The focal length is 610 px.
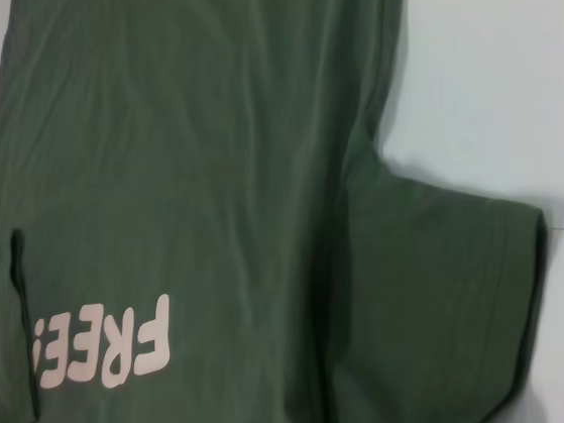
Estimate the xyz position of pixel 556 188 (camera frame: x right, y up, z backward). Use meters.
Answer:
(0.106, 0.009, -0.237)

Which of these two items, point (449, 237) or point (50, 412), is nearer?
point (449, 237)

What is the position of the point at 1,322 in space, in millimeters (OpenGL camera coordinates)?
(-233, -93, -515)

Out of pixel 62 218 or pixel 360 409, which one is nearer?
pixel 360 409

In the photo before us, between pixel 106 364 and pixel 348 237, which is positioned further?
pixel 106 364

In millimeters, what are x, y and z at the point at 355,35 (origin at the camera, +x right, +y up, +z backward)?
(39, 94, -329)

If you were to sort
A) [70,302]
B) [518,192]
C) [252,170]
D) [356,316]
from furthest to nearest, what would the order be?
[70,302] → [252,170] → [356,316] → [518,192]

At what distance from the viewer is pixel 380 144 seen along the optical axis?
302mm

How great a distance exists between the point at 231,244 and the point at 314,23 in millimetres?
136

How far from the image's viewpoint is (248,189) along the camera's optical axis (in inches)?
13.97

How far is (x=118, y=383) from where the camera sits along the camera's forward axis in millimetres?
390

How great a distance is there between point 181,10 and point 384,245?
27.4 cm

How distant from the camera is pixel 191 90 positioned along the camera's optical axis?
1.388 ft

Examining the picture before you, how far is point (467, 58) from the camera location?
0.922 feet

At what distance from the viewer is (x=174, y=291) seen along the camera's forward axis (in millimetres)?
377

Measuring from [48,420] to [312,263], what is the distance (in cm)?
25.4

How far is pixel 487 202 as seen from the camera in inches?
9.94

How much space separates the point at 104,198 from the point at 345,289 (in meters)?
0.245

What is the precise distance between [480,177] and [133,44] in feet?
1.096

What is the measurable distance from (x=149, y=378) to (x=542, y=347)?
0.234m

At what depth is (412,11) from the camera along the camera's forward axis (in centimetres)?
31.0

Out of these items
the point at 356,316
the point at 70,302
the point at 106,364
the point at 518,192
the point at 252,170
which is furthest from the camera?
the point at 70,302

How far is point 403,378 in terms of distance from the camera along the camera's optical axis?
0.840 ft
